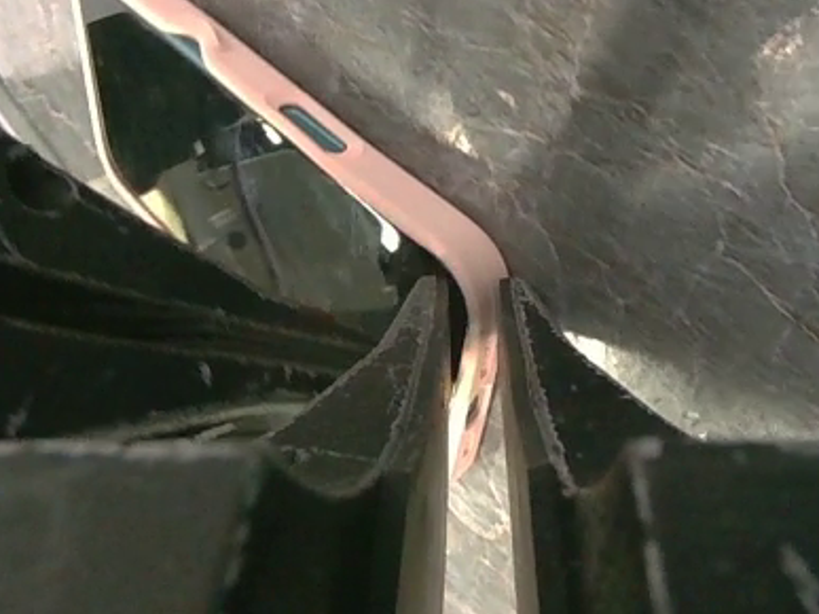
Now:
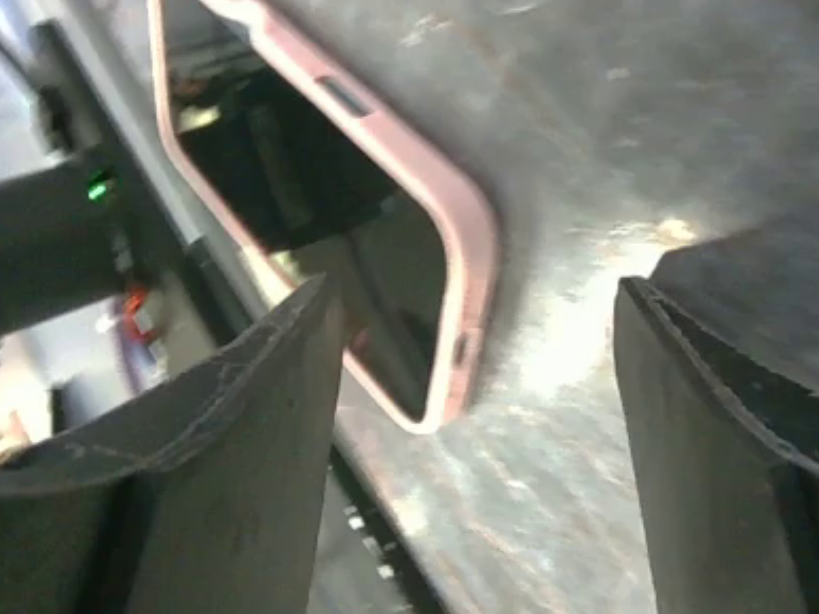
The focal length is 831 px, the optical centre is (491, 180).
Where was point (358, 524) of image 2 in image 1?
hidden
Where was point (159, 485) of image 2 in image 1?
on the gripper
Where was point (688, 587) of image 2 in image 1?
on the gripper
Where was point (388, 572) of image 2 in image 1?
hidden
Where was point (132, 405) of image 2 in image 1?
on the gripper
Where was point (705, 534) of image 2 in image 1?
on the gripper
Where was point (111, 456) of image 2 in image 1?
on the gripper
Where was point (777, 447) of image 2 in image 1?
on the gripper
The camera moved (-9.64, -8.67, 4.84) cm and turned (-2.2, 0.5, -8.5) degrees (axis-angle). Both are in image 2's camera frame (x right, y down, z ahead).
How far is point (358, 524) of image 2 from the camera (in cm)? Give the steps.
Match in image 1: hidden, so can't triangulate
Estimated depth ≈ 28.3 cm
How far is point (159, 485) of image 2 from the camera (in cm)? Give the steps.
Match in image 1: it moves with the camera, so can't triangulate
Estimated depth ≈ 6.5 cm
